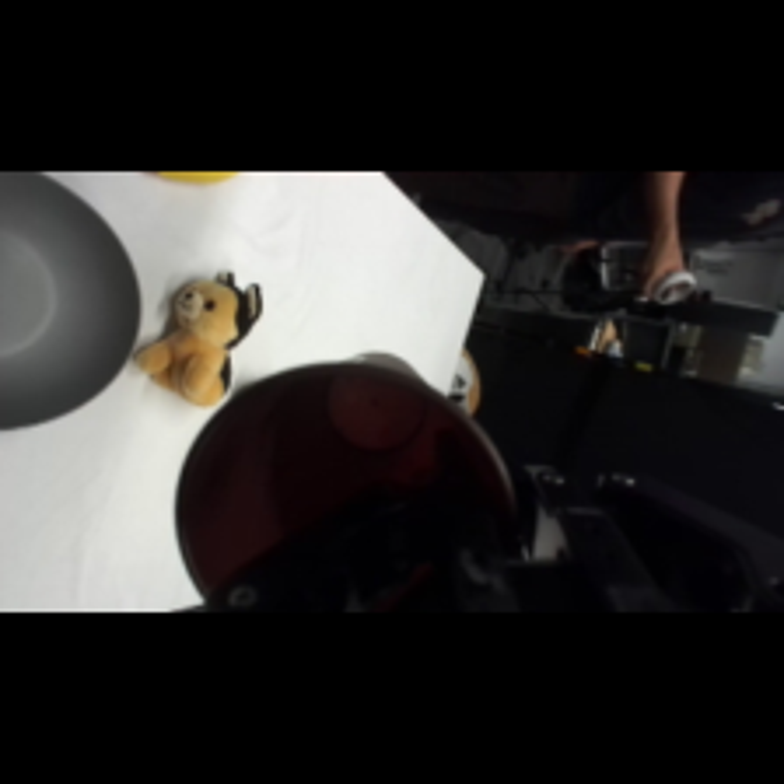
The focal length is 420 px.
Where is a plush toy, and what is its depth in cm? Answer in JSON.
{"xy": [215, 320], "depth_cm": 38.6}
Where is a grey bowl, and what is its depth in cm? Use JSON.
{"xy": [68, 288], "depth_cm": 33.6}
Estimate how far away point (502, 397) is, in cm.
249.9
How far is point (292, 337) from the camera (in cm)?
53.5
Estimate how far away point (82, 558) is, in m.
0.401
